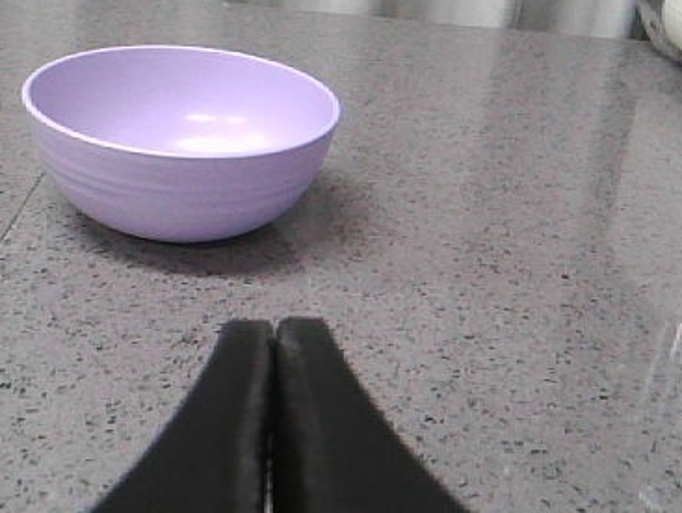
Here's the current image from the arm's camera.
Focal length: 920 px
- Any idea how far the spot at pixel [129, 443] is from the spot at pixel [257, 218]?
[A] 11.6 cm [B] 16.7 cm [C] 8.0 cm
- A
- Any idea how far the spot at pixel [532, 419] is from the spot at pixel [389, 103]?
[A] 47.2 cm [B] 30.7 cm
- B
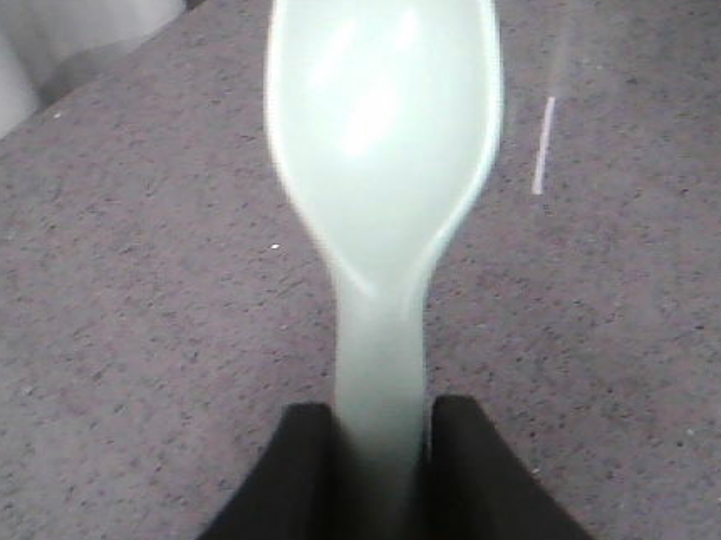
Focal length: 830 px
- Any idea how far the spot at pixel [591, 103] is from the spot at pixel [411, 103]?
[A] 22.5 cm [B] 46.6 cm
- B
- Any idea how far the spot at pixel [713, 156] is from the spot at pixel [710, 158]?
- 0.3 cm
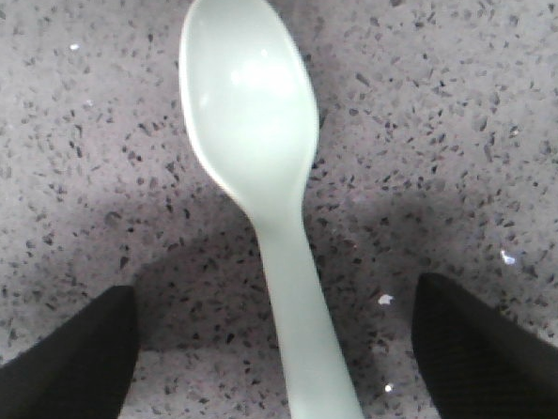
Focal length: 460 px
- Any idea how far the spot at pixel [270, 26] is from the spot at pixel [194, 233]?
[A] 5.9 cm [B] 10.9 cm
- A
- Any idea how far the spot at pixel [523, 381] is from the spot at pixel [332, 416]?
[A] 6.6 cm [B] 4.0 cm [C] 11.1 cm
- A
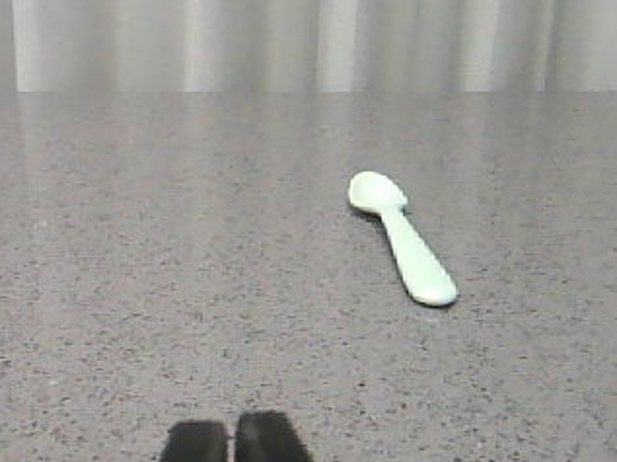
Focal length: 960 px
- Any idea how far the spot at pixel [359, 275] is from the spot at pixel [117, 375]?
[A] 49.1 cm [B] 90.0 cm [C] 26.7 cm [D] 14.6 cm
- D
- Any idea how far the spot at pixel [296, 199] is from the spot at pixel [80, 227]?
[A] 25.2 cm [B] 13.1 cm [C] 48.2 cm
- B
